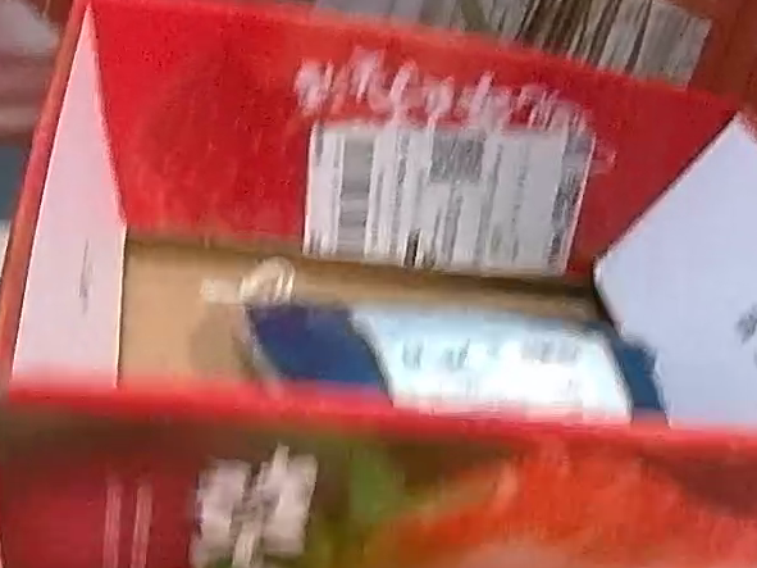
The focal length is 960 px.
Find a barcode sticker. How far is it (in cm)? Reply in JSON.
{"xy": [418, 195], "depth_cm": 42.4}
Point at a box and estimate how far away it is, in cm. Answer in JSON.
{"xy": [211, 137], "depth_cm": 39.4}
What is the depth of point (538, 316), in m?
0.454
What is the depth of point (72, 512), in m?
0.216
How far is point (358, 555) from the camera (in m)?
0.240
